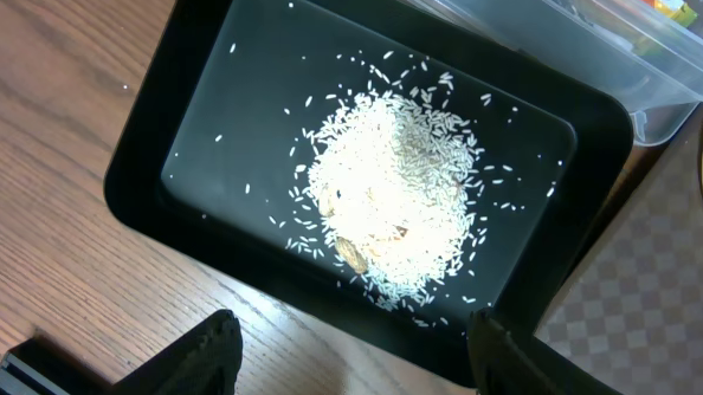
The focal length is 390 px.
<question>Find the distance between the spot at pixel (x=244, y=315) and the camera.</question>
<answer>It's 27.7 cm away.</answer>
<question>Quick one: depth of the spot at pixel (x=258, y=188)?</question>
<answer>26.4 cm from the camera.</answer>
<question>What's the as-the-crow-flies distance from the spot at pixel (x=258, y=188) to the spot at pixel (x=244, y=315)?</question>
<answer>The distance is about 9.3 cm.</answer>
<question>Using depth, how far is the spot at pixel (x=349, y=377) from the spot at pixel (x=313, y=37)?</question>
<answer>About 23.8 cm, straight-line.</answer>
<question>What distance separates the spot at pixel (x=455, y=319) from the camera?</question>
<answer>It's about 26.5 cm away.</answer>
